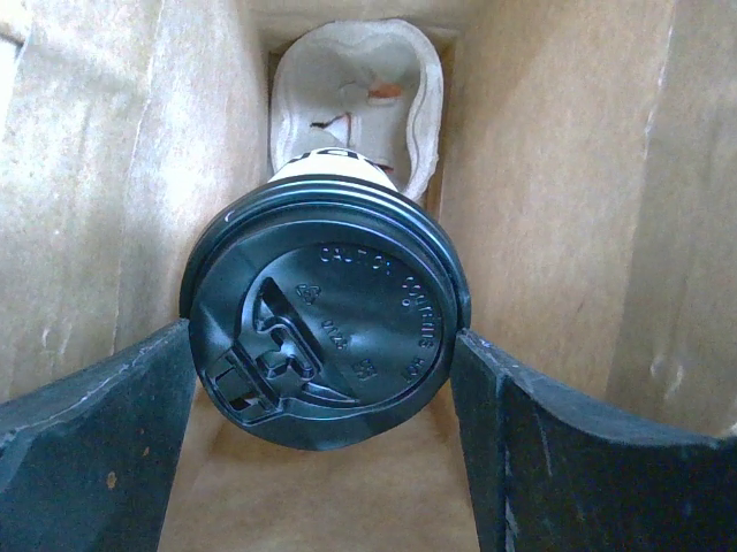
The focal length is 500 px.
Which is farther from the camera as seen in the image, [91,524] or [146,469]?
[146,469]

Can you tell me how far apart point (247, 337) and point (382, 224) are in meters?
0.049

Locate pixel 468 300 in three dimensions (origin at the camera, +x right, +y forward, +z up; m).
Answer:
(0.028, 0.140, -0.007)

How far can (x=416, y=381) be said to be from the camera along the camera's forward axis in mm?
145

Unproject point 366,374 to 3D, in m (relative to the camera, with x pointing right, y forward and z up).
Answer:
(-0.001, 0.143, -0.028)

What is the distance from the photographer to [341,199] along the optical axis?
130 mm

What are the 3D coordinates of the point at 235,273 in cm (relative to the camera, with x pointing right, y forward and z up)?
(-3.5, 12.9, 0.1)

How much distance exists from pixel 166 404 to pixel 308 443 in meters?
0.051

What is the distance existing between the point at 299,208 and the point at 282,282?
0.067 feet

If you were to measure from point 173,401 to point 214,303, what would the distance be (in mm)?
28

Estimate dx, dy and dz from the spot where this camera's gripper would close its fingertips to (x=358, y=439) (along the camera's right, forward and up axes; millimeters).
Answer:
(11, 4, -34)

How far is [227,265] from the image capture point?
0.129 m

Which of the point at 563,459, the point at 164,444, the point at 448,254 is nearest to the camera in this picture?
the point at 563,459

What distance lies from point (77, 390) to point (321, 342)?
0.214ft

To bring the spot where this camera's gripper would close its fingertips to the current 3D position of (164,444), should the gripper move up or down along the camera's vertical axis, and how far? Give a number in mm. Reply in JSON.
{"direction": "down", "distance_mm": 23}

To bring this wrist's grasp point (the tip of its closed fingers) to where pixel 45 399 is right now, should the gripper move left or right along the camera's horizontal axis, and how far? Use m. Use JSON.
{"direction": "left", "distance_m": 0.043}

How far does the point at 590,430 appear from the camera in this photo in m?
0.069

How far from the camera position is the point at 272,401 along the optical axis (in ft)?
0.476

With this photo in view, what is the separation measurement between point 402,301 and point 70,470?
8.5cm

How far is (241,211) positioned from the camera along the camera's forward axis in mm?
129

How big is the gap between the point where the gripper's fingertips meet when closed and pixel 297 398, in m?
0.021

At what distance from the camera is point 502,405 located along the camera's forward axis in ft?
0.318

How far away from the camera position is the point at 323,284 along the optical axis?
5.21 inches

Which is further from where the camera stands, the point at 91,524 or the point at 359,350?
the point at 359,350

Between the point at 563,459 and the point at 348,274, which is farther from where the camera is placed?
the point at 348,274

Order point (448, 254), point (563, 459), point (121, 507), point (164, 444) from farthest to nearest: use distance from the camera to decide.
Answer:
point (448, 254) → point (164, 444) → point (121, 507) → point (563, 459)

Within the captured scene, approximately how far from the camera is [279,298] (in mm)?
134
